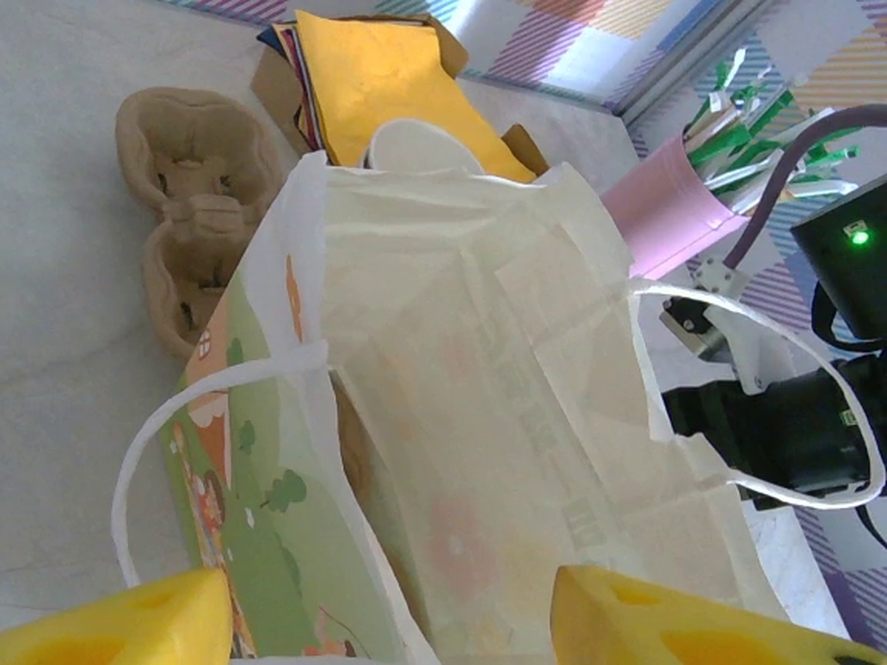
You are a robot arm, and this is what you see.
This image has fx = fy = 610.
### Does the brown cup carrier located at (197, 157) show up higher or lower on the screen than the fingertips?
higher

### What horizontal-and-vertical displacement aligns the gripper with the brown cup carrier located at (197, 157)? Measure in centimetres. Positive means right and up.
-14.2, 1.8

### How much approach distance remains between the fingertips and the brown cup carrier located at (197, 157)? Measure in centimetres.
41.4

